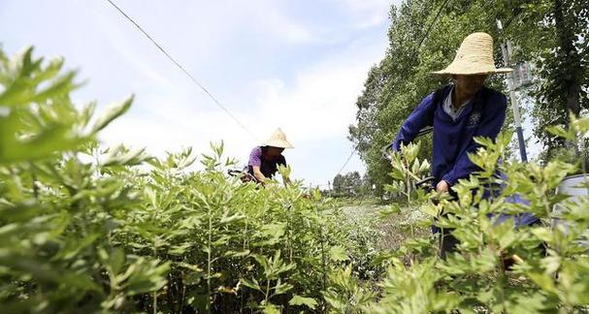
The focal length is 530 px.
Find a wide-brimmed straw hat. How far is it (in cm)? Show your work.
Position in the image: (474, 57)
Edge pixels: (432, 72), (492, 50)
Apparent size = √((492 - 432)² + (72 - 50)²) = 64 px
Physical size ≈ 29.2 cm
Distance = focal length × physical size / apparent size = 530 × 29.2 / 64 = 241.8 cm
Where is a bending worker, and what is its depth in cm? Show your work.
Position in the image: (459, 116)
Edge pixels: (441, 256), (480, 33)
Apparent size = √((480 - 441)² + (256 - 33)²) = 226 px
Physical size ≈ 105.9 cm
Distance = focal length × physical size / apparent size = 530 × 105.9 / 226 = 248.3 cm
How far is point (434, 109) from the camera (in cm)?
267.9
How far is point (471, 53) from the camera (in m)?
2.404
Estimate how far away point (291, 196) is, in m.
2.194
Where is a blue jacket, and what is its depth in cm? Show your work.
Position in the image: (459, 138)
Edge pixels: (426, 97), (531, 223)
Apparent size = √((531 - 426)² + (223 - 97)²) = 164 px
Physical size ≈ 77.2 cm
Distance = focal length × physical size / apparent size = 530 × 77.2 / 164 = 249.5 cm
